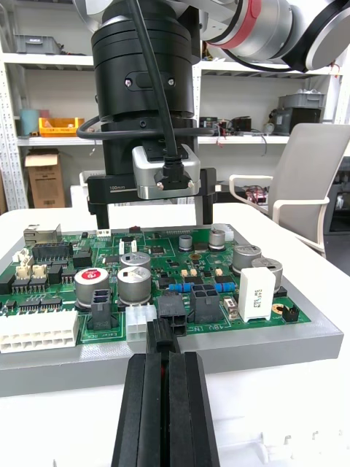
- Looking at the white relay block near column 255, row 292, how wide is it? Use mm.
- 18 mm or so.
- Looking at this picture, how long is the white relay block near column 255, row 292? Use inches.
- I'd say 1.1 in.
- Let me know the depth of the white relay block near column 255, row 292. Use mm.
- It's 149 mm away.
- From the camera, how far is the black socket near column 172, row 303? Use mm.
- Looks like 147 mm.
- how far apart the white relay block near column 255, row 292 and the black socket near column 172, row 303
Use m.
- Best guess: 0.044 m.
